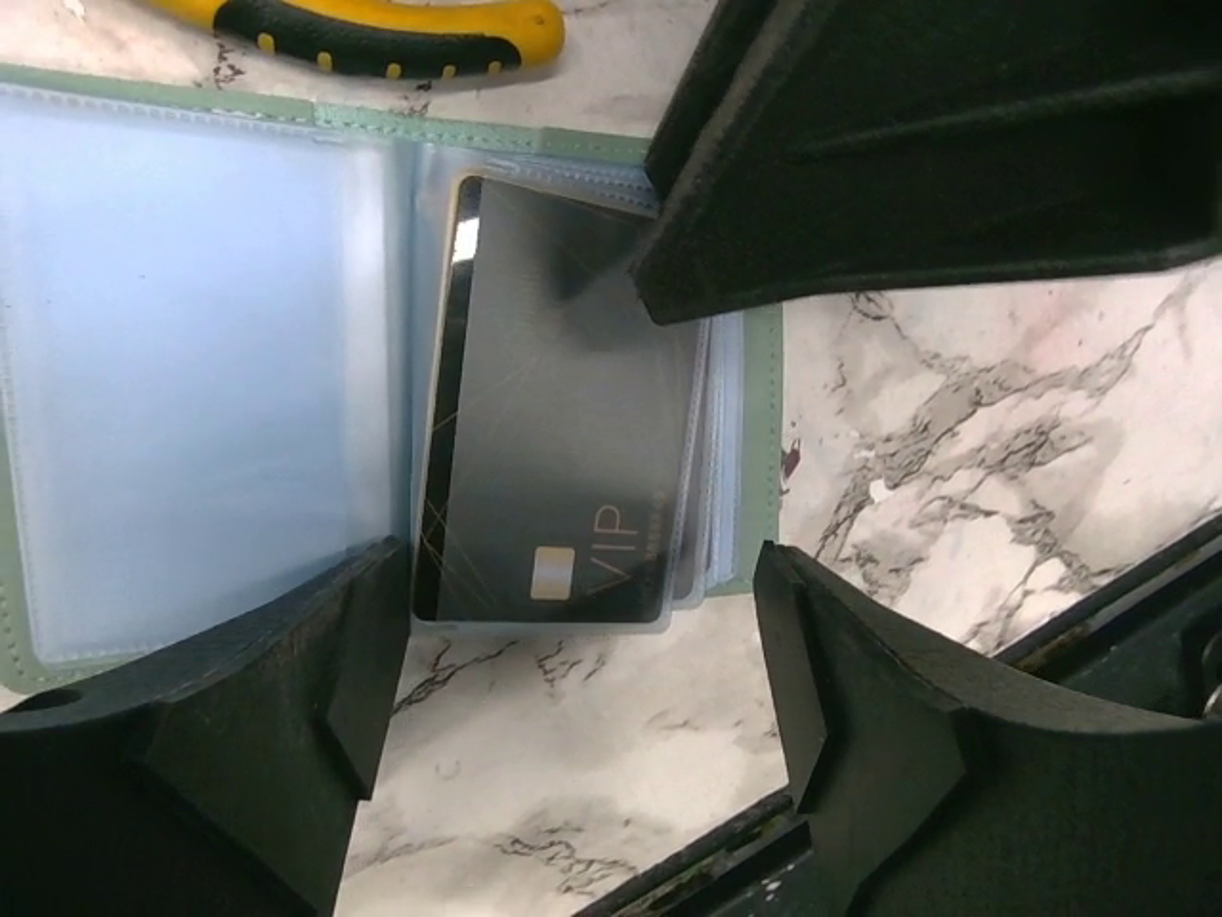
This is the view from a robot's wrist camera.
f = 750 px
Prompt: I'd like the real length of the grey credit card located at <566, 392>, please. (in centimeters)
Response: 8.4

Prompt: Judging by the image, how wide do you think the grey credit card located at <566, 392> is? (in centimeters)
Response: 5.5

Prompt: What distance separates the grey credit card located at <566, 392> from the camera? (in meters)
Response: 0.149

